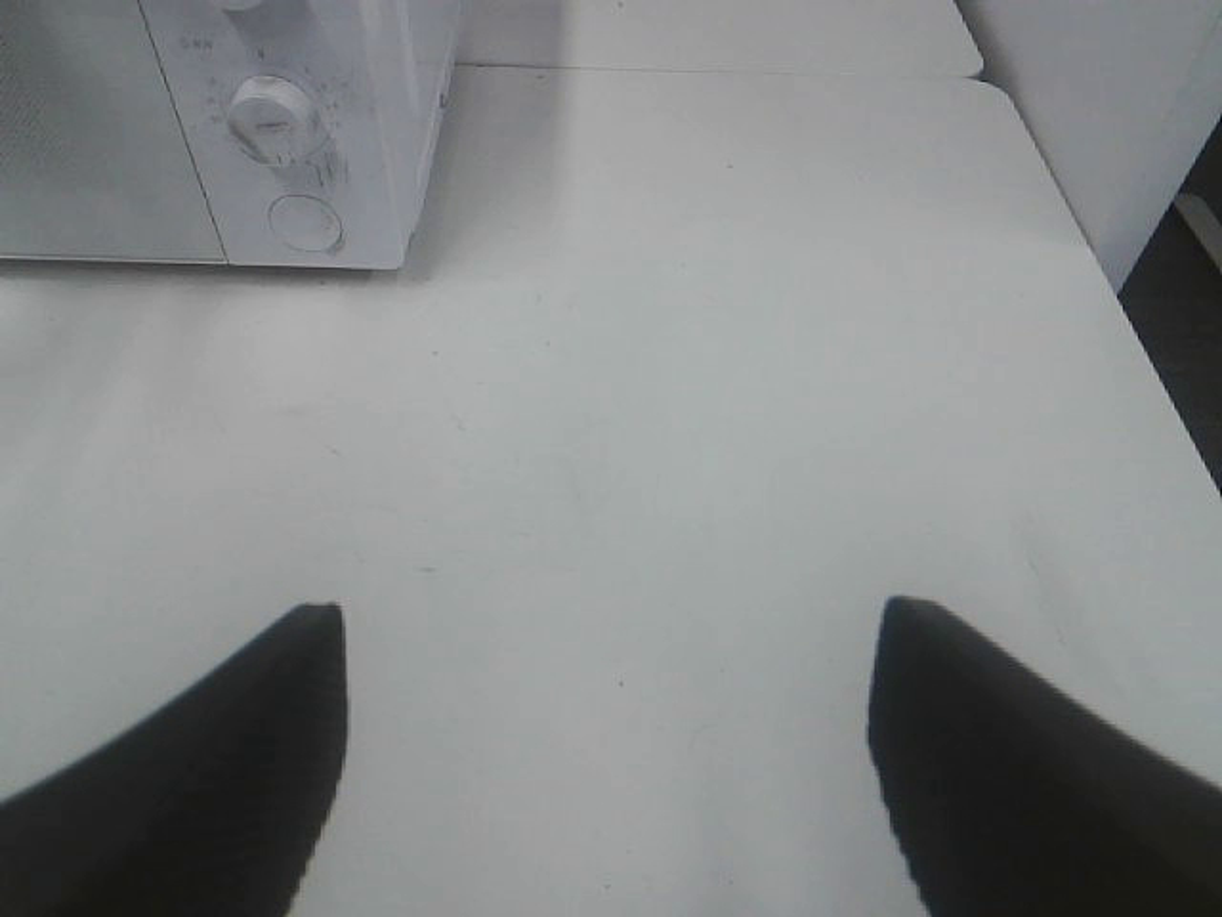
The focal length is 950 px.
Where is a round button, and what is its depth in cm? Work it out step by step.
Position in the image: (302, 220)
Edge pixels: (270, 223), (340, 223)
Apparent span = 340 - 270 = 70 px
Actual span ≈ 3.6 cm
Distance from the camera = focal length * actual span / apparent span = 950 * 3.6 / 70 = 48.9 cm
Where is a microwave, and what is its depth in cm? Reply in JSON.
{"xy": [214, 132], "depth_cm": 45.1}
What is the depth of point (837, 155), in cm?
62.5
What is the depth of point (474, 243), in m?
0.555
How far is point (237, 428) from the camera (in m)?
0.459
